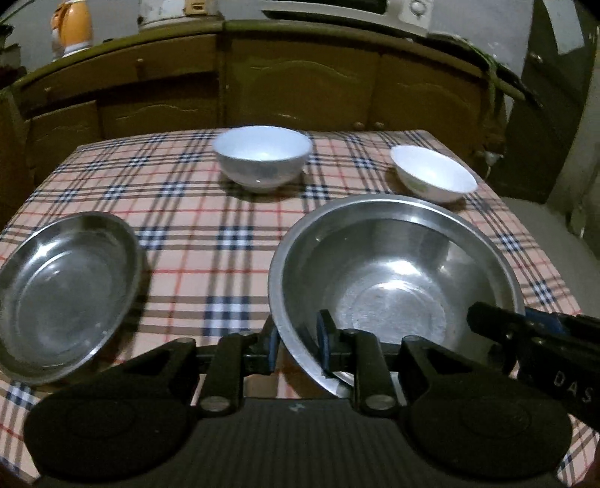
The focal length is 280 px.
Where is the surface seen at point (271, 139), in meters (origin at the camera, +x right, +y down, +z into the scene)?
(-0.040, -0.171, 0.371)

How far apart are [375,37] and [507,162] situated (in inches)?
49.71

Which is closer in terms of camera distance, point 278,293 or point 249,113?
point 278,293

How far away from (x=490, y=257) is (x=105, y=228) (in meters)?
0.359

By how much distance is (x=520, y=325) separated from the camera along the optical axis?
11.3 cm

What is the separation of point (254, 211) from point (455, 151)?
0.704 m

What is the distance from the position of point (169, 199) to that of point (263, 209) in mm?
127

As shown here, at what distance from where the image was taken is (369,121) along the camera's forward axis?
0.657m

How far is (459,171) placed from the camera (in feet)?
1.338

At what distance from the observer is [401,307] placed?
0.652 ft

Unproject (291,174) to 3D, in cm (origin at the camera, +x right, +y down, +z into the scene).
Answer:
(-1.0, -10.0, 31.9)

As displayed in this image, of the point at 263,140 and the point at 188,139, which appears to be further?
the point at 188,139

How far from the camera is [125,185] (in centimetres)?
34.9

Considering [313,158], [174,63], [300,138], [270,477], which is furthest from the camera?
[174,63]

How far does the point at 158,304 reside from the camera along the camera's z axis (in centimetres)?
22.5

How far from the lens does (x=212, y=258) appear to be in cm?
27.1

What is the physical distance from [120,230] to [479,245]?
0.329 meters

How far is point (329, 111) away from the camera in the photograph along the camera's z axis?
635 mm

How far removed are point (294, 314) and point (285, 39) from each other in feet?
2.098

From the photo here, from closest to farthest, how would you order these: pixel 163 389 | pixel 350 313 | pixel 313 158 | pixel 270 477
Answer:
pixel 270 477, pixel 163 389, pixel 350 313, pixel 313 158

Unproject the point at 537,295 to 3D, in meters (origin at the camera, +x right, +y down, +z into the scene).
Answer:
(0.316, 0.047, 0.270)

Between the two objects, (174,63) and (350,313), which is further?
(174,63)

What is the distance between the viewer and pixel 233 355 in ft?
0.287
